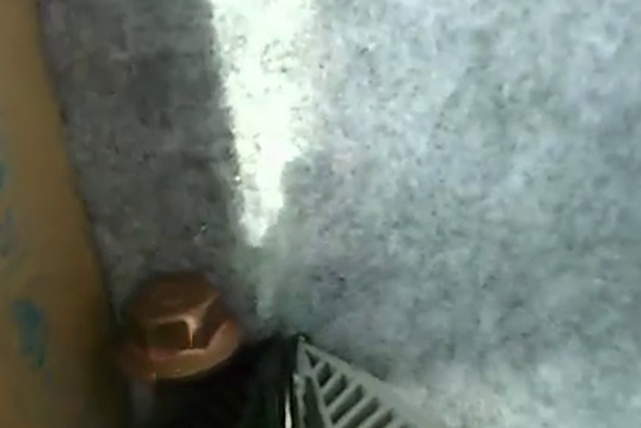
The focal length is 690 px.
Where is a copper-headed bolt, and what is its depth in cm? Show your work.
Location: (177, 327)
Endpoints: (118, 334), (236, 318)
Apparent size = sqrt((236 - 118)^2 + (334 - 318)^2) = 119 px
Physical size ≈ 1.8 cm
Distance = focal length * physical size / apparent size = 690 * 1.8 / 119 = 10.4 cm
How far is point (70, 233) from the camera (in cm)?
9.7
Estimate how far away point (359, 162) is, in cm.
10.0
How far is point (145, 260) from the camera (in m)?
0.106
